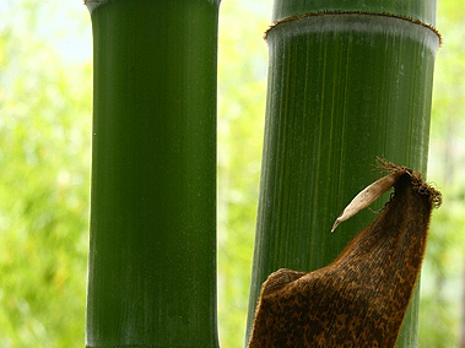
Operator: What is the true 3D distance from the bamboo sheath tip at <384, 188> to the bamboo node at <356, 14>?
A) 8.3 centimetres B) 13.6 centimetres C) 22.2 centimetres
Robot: B
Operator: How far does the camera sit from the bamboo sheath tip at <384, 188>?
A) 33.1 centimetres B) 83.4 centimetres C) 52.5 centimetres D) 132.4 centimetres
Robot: B
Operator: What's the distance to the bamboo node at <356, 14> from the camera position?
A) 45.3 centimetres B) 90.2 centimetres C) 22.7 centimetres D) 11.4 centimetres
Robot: B
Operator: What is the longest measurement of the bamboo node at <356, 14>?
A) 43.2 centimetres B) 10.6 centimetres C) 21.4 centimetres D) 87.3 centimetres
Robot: B
